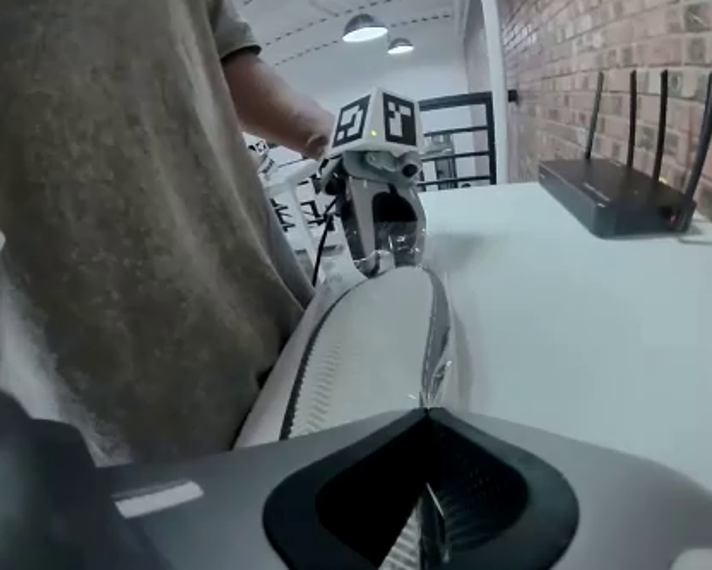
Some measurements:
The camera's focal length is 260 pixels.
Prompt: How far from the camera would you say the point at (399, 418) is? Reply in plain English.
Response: Seen from the camera, the point at (399, 418) lies at a depth of 97 mm.

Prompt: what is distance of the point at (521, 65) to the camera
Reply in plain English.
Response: In this image, the depth of the point at (521, 65) is roughly 981 mm.

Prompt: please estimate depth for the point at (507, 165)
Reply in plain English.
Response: The distance between the lens and the point at (507, 165) is 1346 mm.

